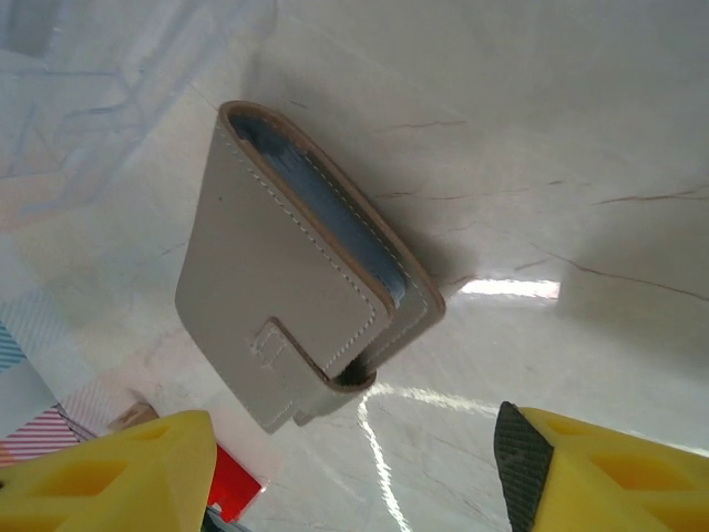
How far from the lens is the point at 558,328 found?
105 mm

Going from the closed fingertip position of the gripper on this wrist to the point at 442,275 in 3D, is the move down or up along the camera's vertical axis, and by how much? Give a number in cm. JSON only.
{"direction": "up", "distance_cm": 3.3}

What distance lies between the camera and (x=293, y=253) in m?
0.11

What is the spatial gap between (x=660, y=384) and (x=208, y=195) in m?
0.12

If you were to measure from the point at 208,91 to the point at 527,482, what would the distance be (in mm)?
134

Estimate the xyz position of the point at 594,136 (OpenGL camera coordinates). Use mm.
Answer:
(46, 25, -81)

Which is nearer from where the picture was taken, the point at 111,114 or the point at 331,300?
the point at 331,300

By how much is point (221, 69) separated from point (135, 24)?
0.04m

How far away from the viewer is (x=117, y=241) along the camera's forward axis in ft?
0.76

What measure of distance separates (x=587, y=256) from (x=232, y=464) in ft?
0.90

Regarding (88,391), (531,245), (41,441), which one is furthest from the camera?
(41,441)

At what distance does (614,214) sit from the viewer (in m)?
0.09

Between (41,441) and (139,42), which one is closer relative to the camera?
(139,42)

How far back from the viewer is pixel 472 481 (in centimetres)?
15.4

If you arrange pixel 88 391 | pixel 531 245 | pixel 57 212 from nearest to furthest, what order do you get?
pixel 531 245 < pixel 57 212 < pixel 88 391

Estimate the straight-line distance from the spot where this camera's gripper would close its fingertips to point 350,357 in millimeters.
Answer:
27

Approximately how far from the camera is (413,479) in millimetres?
175

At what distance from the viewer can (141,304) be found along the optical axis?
25.5 cm

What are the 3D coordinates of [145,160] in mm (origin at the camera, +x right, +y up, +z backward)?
(-83, 44, -176)

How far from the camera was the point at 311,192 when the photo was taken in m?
0.12

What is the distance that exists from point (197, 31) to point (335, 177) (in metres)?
0.06

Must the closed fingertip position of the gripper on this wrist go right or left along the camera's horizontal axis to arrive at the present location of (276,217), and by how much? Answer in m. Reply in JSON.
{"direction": "left", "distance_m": 0.020}

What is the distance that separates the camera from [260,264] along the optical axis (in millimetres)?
125

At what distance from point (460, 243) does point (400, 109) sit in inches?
1.40

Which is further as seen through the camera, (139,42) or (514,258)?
(139,42)

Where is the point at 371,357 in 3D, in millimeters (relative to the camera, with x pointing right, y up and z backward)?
(7, -26, -128)

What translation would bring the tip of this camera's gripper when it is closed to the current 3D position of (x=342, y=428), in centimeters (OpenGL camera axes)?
(-0.4, -3.5, -9.5)
